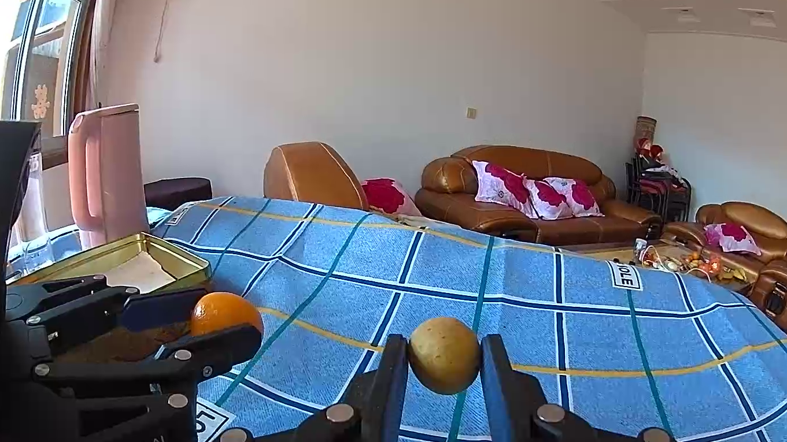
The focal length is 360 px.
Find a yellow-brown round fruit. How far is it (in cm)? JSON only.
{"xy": [444, 363], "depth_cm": 10.9}
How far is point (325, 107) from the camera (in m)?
2.337
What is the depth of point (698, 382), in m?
0.227
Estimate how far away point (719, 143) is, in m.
2.902
